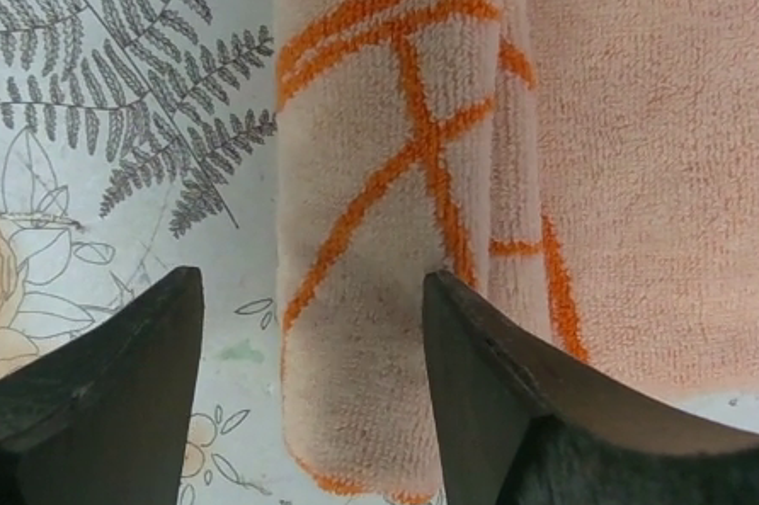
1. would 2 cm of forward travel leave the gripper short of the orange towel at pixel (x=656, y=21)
Yes.
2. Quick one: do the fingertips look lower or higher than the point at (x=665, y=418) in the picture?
Higher.
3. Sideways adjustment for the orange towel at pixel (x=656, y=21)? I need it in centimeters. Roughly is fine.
Right: 8 cm.
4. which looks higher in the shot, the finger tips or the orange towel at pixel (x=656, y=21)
The orange towel at pixel (x=656, y=21).
